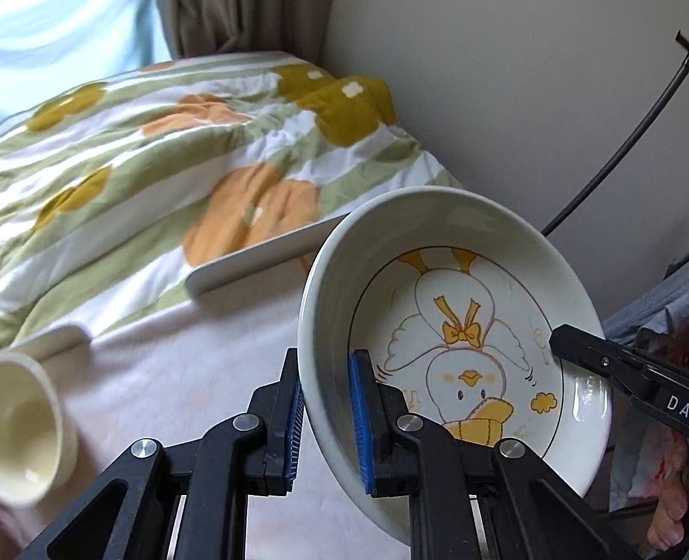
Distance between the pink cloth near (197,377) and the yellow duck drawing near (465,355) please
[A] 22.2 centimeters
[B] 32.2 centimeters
[A] 22.2 centimeters
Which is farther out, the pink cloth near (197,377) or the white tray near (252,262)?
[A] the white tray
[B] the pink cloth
[A] the white tray
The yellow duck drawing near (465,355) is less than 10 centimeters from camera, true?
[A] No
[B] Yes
[A] No
